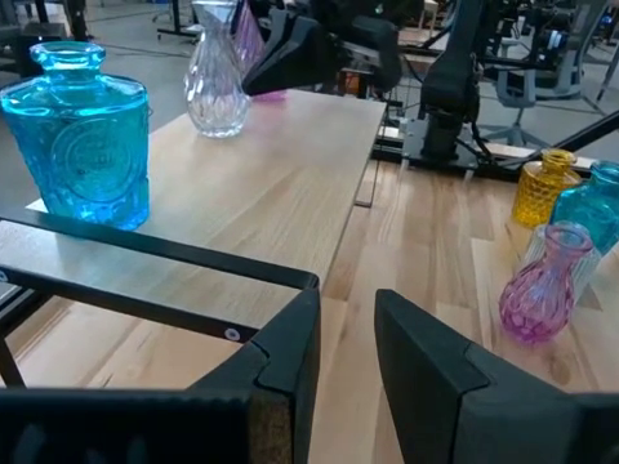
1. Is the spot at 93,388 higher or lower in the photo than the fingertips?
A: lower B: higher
A
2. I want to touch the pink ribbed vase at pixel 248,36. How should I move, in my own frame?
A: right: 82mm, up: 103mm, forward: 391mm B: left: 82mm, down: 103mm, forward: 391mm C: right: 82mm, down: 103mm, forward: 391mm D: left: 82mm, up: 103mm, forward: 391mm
D
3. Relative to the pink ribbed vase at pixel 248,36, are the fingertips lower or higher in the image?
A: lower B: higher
A
